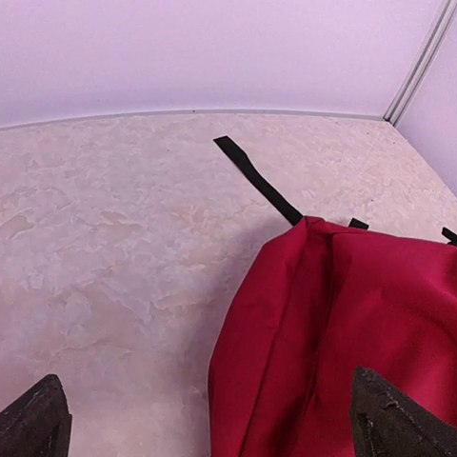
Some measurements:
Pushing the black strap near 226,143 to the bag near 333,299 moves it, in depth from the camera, closer
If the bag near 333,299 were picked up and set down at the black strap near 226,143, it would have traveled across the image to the left.
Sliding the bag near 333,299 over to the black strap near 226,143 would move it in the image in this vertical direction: up.
